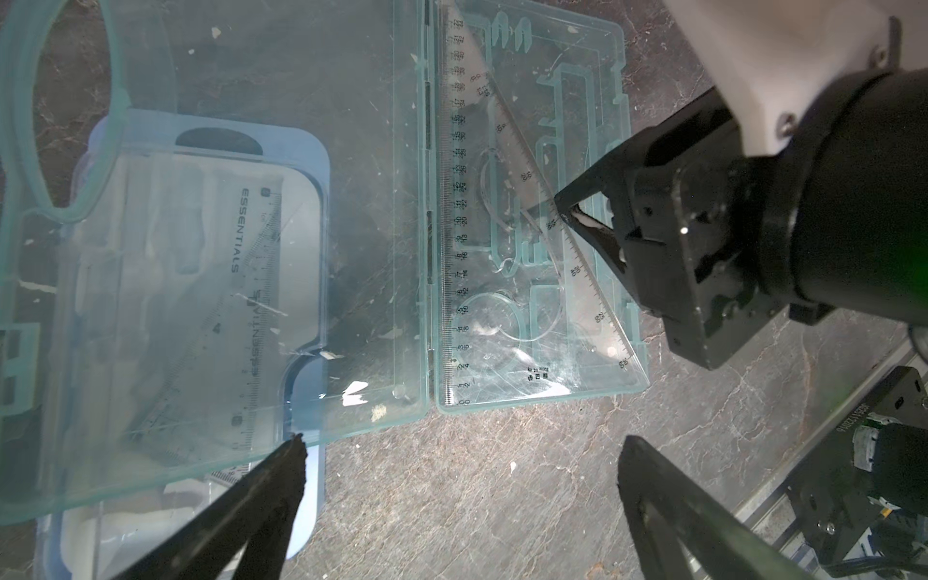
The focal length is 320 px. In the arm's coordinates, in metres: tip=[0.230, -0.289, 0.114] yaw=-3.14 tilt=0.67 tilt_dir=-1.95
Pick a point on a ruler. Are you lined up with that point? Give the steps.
Ruler: at (533, 339)
Spot straight below the gripper: (415, 396)
Error right in the image ~ 0.076 m
Error up in the image ~ 0.030 m
Image right, in the arm's axes = (cos(yaw), sin(yaw)) = (cos(-3.14), sin(-3.14)) = (-1.000, -0.002)
Image up, in the arm's axes = (-sin(yaw), cos(yaw)) = (0.002, -1.000)
Move = error right * image right + error up * image up = 0.076 * (-1.000, -0.002) + 0.030 * (0.002, -1.000) = (-0.076, -0.030) m
Goal = tip + move = (0.230, -0.289) + (-0.076, -0.030) = (0.154, -0.319) m
Length of the move = sqrt((-0.076)**2 + (-0.030)**2) = 0.082 m
Lined up (within 0.02 m)? 0.082 >= 0.02, so no
